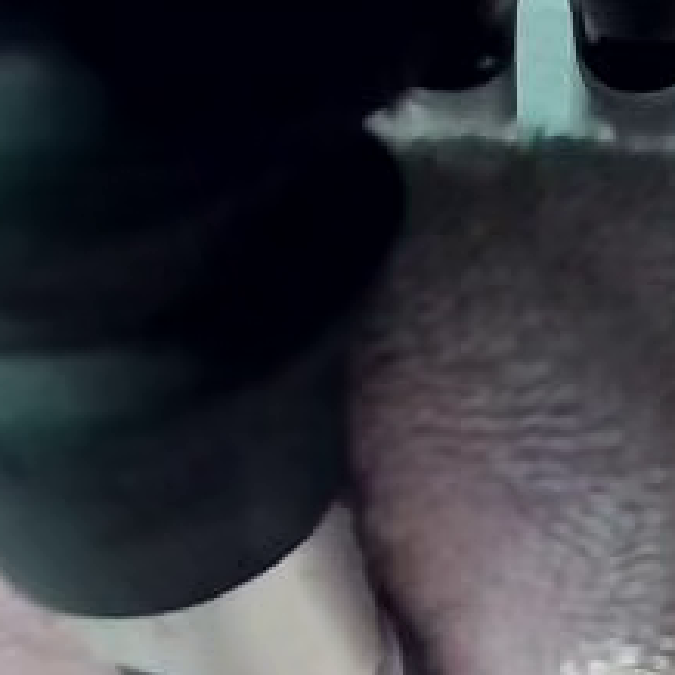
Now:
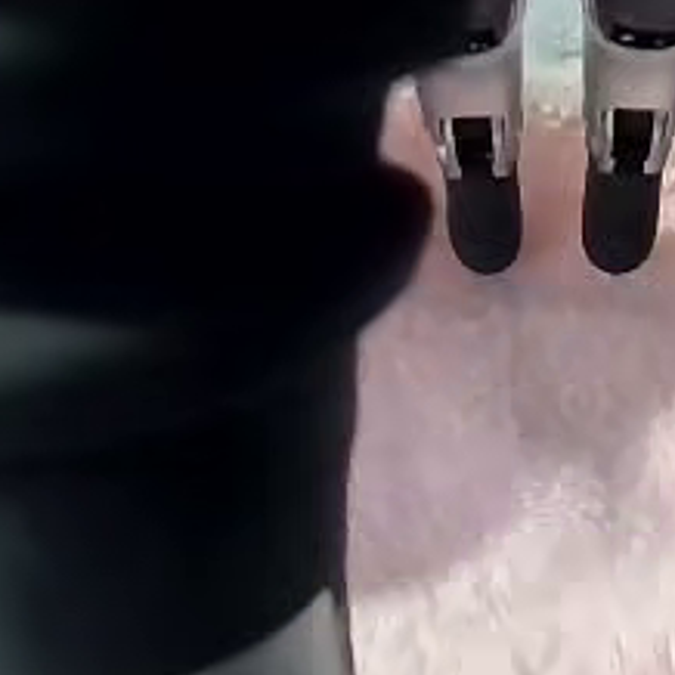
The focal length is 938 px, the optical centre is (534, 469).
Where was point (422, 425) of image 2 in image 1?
hidden
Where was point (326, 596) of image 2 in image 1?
on the gripper
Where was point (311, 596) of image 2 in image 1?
on the gripper
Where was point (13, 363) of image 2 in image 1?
on the gripper
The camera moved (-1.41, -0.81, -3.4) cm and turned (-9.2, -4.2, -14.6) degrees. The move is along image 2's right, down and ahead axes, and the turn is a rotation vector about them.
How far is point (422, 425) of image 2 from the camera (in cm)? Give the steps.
Same point in image 1: hidden, so can't triangulate
Estimated depth ≈ 19.7 cm
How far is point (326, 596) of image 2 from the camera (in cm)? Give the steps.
Same point in image 1: it moves with the camera, so can't triangulate
Estimated depth ≈ 6.4 cm
